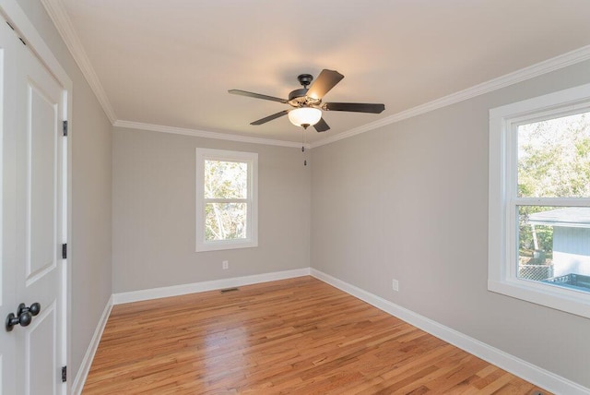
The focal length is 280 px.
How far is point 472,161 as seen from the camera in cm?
263

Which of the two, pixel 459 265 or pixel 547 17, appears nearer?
pixel 547 17

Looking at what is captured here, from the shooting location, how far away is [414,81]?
2.49 m

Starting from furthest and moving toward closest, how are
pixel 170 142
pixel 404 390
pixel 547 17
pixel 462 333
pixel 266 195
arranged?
1. pixel 266 195
2. pixel 170 142
3. pixel 462 333
4. pixel 404 390
5. pixel 547 17

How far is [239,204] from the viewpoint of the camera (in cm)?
466

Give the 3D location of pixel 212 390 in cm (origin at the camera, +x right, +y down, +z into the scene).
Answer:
(-61, 143, 207)

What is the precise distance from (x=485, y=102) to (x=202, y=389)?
3.36 m

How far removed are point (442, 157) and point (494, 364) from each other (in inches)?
76.0

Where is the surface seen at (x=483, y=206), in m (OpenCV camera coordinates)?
(1.71, 0.08, 2.54)

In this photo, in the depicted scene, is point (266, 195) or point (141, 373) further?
point (266, 195)

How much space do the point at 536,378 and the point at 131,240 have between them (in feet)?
14.8

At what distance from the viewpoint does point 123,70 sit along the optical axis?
90.3 inches

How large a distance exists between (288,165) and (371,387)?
3572mm

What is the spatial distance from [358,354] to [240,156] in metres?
3.27

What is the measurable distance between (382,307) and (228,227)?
259 centimetres

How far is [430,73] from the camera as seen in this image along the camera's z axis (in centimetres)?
233

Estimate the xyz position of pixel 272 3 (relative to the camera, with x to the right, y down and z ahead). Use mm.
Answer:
(-121, -1043, 1504)

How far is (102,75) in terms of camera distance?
237 cm

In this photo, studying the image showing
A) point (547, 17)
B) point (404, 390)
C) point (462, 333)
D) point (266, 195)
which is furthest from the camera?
point (266, 195)

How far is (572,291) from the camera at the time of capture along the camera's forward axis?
82.0 inches

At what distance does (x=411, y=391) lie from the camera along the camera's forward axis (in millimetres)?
2090

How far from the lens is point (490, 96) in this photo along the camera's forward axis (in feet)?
8.20

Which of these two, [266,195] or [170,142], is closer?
[170,142]
